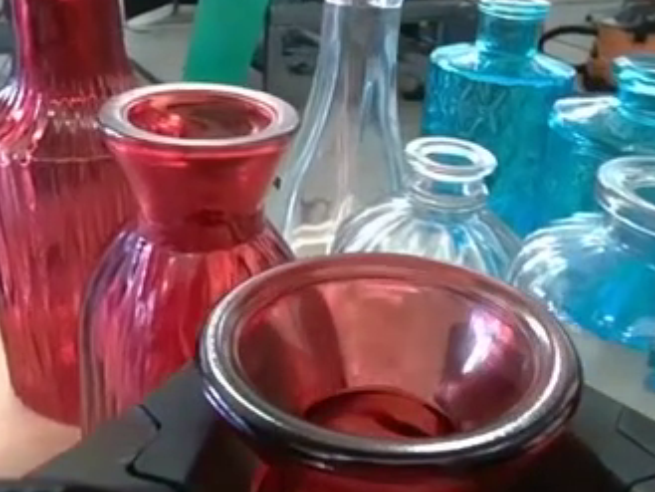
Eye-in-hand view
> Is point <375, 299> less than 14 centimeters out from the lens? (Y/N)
Y
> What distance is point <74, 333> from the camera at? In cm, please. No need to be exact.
around 17 centimeters
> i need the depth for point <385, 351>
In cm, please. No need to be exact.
around 9 centimeters
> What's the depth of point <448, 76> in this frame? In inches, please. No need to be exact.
around 11 inches
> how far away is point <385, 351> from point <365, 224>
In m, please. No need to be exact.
around 0.11 meters
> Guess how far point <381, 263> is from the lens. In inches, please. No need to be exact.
around 4 inches
